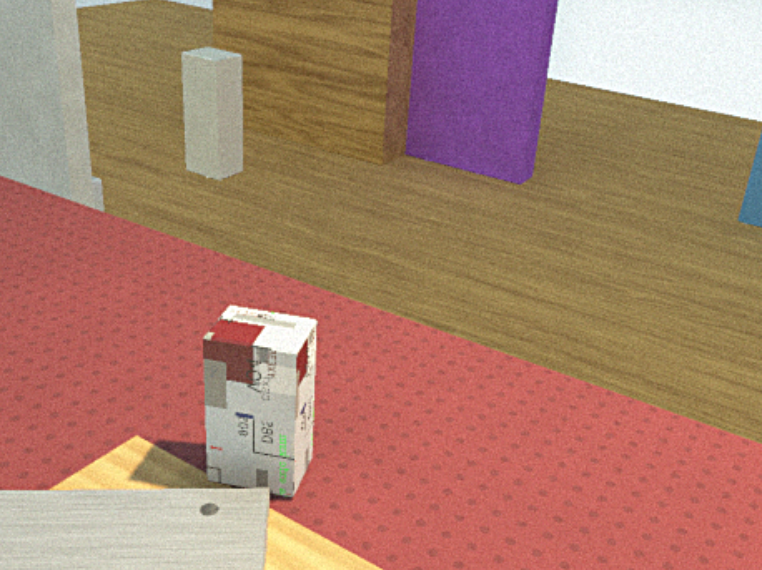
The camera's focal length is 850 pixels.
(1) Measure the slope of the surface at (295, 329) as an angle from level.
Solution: About 1°
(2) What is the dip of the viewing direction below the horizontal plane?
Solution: About 27°
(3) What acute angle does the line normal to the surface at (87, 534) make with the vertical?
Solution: About 0°
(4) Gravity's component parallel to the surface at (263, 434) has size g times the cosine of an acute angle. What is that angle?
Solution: About 0°
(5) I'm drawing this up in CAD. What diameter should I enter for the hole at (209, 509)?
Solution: About 0.5 centimetres
